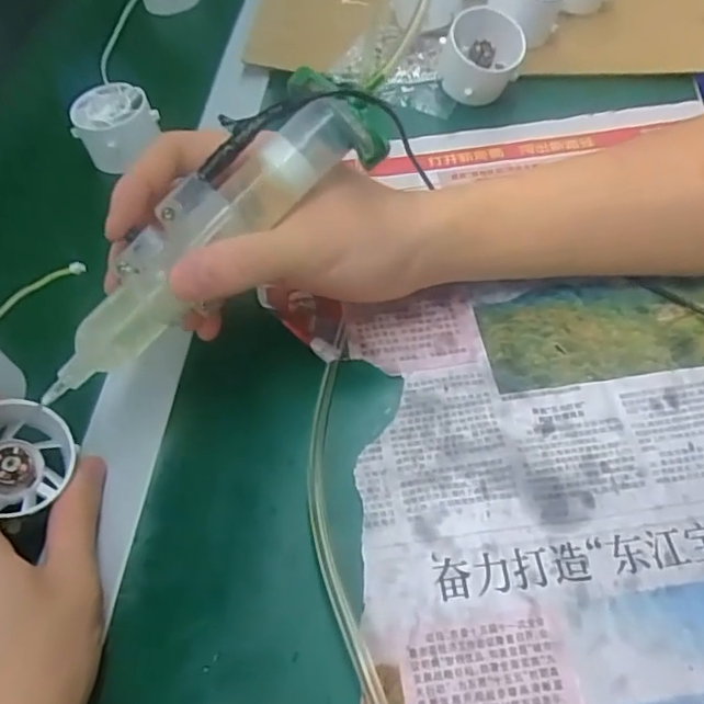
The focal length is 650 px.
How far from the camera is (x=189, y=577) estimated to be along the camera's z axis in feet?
0.903

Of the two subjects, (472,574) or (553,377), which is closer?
(472,574)

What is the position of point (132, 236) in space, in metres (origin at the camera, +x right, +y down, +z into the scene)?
(-0.090, -0.047, 0.266)

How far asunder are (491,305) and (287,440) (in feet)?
0.429

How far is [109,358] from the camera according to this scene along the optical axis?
271 millimetres

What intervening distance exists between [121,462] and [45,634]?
0.280 ft

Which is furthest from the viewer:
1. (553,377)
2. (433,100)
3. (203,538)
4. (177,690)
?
(433,100)

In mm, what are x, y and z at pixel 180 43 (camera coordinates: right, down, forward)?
(-153, -276, 579)

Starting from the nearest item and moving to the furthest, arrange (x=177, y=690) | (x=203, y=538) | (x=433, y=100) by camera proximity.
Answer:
1. (x=177, y=690)
2. (x=203, y=538)
3. (x=433, y=100)

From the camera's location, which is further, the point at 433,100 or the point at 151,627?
the point at 433,100

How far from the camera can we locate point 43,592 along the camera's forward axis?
244 millimetres

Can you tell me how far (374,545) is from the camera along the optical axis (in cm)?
27.4

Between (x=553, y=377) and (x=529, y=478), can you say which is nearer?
(x=529, y=478)

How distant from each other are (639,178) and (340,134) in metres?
0.147

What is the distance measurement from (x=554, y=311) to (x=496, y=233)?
6.1 cm

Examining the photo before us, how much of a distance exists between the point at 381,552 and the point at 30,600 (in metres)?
0.135

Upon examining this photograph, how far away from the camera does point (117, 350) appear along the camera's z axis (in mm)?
270

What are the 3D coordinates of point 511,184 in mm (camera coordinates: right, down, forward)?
(77, -81, 313)

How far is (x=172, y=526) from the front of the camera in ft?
0.941

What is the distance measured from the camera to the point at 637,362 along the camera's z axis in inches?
12.68

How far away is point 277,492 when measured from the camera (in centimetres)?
29.3

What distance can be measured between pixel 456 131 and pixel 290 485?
0.266 m

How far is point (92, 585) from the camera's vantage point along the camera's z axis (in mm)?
254
